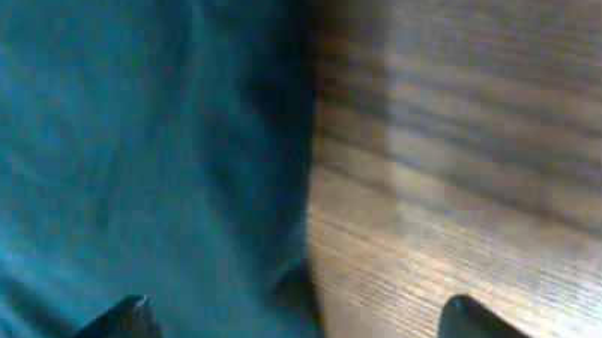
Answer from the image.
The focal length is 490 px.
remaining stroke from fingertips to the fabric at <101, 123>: 9.0 centimetres.
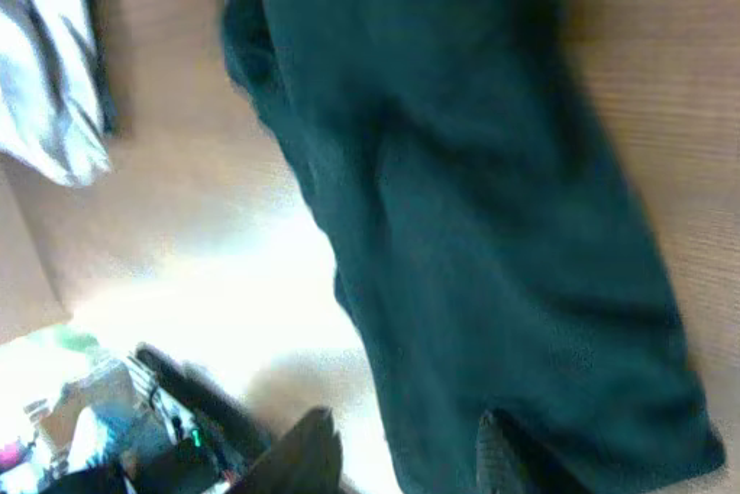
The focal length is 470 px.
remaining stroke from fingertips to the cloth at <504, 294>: 8.7 centimetres.
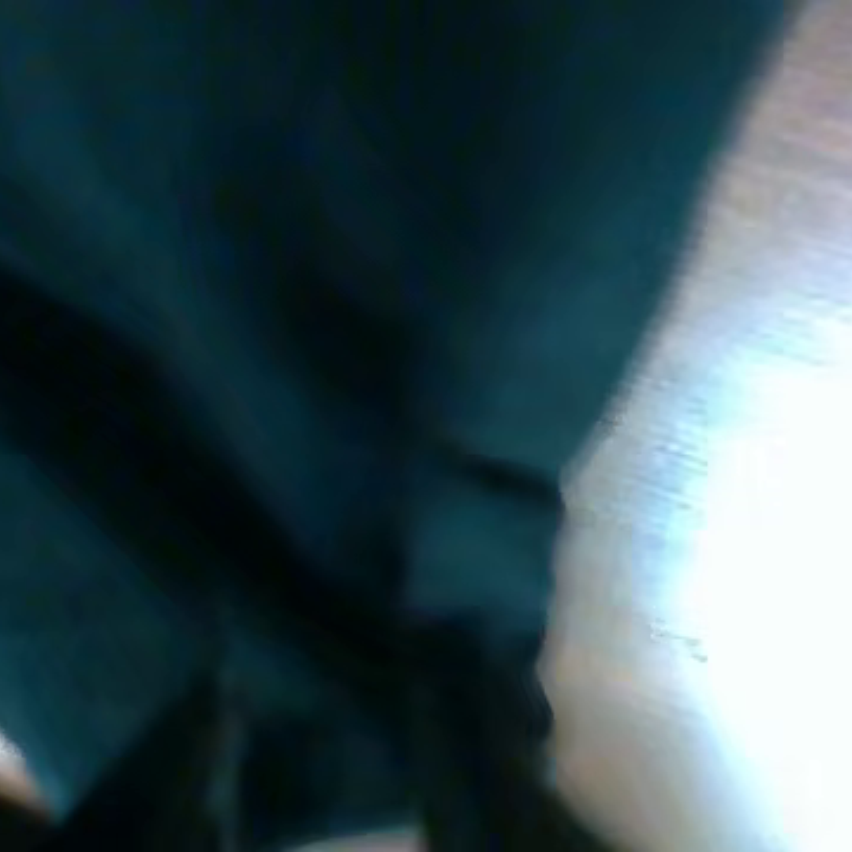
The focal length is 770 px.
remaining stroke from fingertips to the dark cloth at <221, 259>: 6.1 centimetres.
